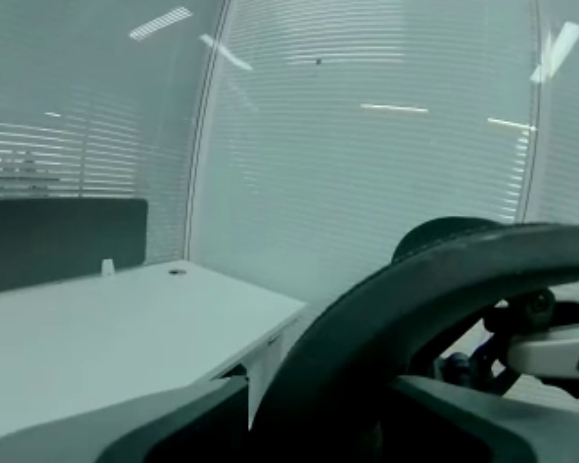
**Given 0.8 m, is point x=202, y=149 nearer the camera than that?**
no

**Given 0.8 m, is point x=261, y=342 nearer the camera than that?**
yes

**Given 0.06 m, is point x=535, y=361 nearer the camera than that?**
no

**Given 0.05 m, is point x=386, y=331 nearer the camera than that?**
no

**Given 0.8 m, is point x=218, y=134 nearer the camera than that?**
no

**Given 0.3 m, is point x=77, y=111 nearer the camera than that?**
no

